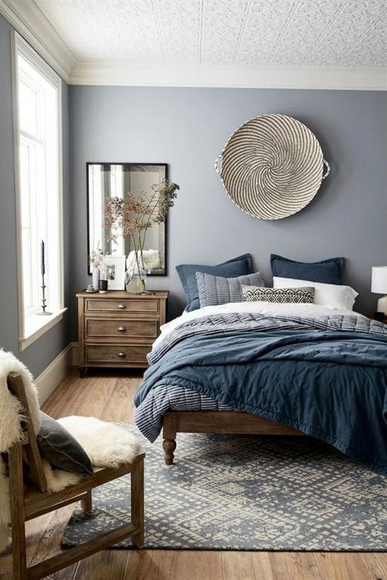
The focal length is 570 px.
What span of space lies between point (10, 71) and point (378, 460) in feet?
9.71

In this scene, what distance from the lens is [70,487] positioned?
1991mm

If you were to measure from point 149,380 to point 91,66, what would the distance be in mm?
3024

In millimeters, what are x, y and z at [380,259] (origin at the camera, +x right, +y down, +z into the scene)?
(1704, -277, 5137)

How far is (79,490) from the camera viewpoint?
2027mm

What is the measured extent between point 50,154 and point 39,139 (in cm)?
17

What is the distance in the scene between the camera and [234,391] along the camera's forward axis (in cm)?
298

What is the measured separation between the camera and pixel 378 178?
505 centimetres

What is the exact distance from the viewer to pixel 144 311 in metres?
4.76

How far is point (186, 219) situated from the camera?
16.7 feet

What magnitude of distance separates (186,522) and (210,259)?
9.73 feet

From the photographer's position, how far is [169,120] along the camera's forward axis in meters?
5.00

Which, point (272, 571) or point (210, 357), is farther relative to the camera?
point (210, 357)

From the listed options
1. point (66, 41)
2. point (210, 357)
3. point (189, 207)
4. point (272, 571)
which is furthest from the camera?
point (189, 207)

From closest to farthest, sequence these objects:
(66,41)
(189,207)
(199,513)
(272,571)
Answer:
(272,571) < (199,513) < (66,41) < (189,207)

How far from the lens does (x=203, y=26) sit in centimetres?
388

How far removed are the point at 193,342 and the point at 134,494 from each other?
1.31 m

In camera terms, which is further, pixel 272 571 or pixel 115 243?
pixel 115 243

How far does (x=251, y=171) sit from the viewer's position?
5027mm

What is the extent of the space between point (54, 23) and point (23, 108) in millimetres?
639

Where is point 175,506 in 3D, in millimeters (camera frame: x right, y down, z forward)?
(-83, 1000, 2605)

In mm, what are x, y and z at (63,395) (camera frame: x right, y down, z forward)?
(-995, 808, 4320)

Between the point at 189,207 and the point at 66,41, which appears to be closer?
the point at 66,41
